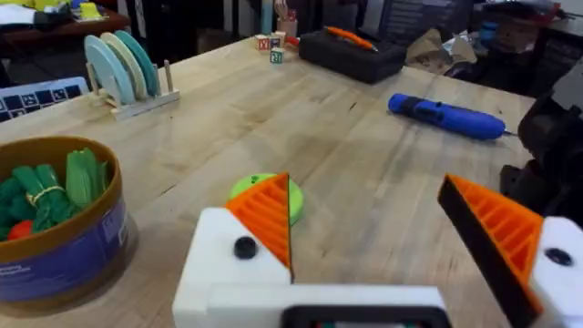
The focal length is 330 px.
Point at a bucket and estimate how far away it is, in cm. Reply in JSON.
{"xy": [55, 232], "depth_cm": 23.3}
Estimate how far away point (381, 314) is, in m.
0.124
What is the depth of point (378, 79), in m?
0.804
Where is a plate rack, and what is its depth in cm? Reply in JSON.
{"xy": [140, 109], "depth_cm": 56.9}
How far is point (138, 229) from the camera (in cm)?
36.5
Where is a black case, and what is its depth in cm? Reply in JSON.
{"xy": [351, 50], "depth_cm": 79.5}
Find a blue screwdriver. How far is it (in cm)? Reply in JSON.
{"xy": [446, 117], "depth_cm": 60.6}
